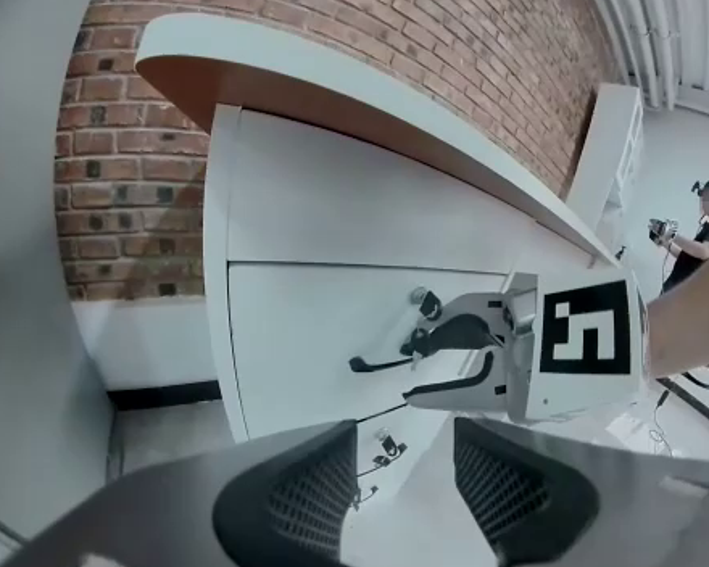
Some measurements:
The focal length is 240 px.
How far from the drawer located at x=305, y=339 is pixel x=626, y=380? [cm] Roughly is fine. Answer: 20 cm
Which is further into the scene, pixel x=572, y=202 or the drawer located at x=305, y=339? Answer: Pixel x=572, y=202
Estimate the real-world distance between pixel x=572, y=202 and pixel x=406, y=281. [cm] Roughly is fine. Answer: 168 cm
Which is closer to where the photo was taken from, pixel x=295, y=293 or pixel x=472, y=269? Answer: Pixel x=295, y=293
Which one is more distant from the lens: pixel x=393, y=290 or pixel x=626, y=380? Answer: Pixel x=393, y=290
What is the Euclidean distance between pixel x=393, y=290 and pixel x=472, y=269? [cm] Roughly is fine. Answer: 10 cm
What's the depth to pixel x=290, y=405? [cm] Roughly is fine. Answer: 21 cm
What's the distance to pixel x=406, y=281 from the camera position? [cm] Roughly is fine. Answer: 20 cm
